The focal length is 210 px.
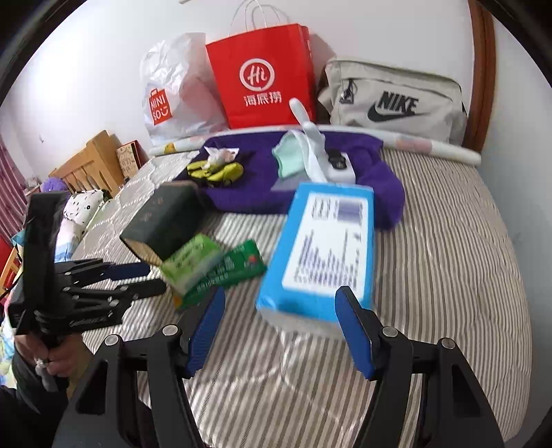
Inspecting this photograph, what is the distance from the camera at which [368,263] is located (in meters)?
0.164

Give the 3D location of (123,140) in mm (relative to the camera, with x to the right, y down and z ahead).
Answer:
(-754, -450, 736)

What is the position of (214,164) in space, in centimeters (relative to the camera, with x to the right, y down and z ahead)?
(-12.1, -12.7, 36.0)

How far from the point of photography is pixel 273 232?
281mm

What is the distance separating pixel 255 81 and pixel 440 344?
0.541 meters

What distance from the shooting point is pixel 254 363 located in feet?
0.584

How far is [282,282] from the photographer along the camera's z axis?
0.543ft

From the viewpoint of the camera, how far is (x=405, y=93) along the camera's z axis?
1.024ft

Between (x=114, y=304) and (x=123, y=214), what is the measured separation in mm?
361

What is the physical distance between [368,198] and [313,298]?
127mm

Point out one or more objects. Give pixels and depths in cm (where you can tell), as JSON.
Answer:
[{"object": "white Miniso plastic bag", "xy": [172, 92], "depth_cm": 39.4}, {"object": "red paper bag", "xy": [265, 75], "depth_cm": 38.5}, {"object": "wooden frame post", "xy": [479, 69]}, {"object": "grey Nike bag", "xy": [396, 100], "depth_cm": 32.6}]

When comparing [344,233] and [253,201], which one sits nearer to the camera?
[344,233]

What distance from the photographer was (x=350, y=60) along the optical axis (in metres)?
0.326

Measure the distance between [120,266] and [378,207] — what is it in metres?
0.310

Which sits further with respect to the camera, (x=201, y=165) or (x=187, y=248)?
(x=201, y=165)

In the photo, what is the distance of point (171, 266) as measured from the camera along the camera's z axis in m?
0.234

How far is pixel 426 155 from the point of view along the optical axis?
0.356 m

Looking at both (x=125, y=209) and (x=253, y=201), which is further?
(x=125, y=209)
